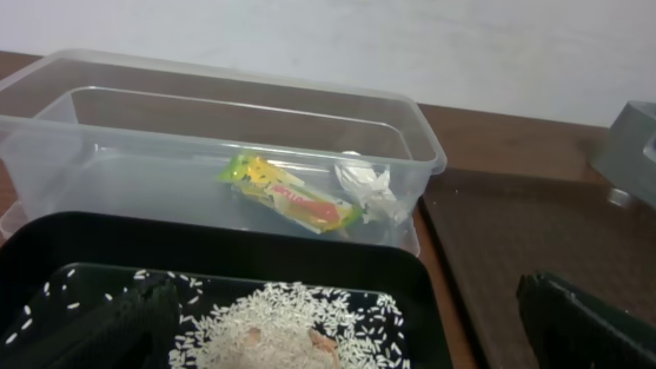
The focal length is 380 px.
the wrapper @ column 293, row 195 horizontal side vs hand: Left.
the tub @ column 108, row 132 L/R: Left.
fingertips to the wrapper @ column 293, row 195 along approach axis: 7 inches.
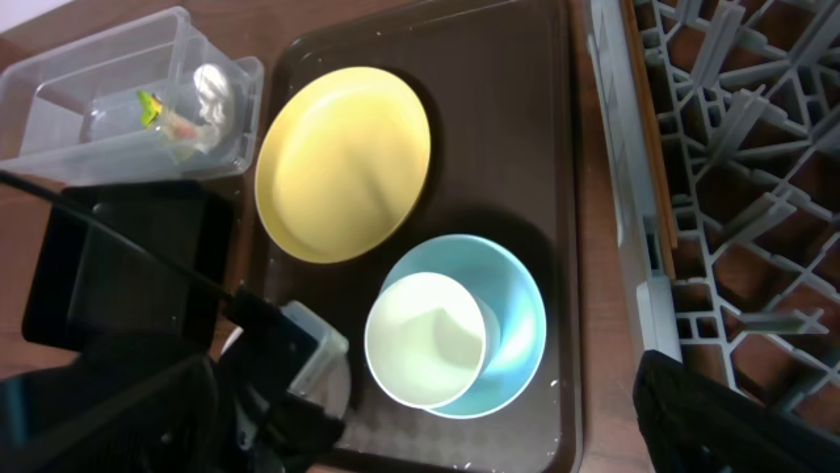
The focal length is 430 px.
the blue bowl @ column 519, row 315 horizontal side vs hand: Right.
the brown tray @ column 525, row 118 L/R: Right.
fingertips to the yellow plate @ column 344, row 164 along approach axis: 13 inches.
